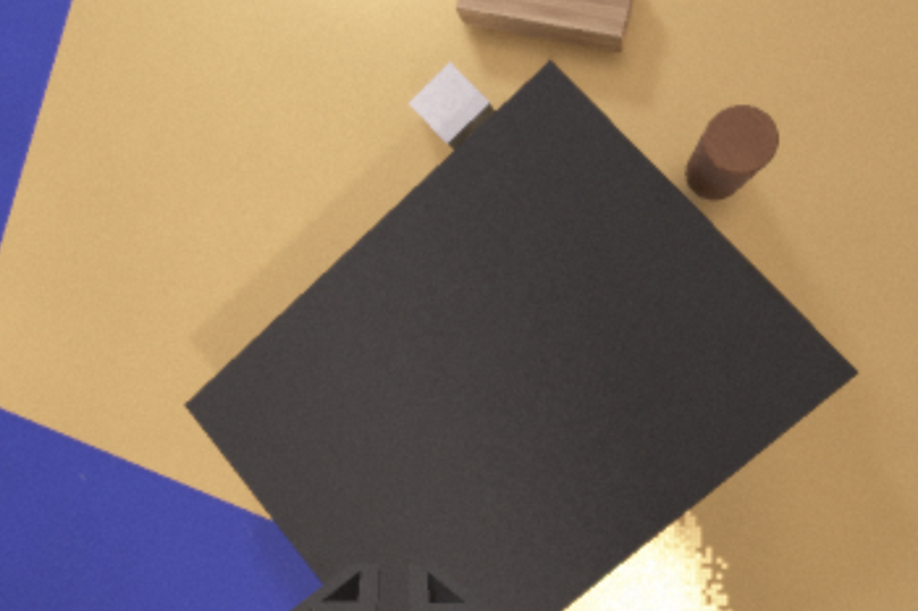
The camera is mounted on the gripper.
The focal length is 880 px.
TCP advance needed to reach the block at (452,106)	30.9 centimetres.
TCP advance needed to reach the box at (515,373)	23.1 centimetres.
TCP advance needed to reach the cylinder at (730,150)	21.4 centimetres.
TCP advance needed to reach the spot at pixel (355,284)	26.1 centimetres.
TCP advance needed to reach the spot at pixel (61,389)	33.5 centimetres.
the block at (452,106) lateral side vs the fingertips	Right.
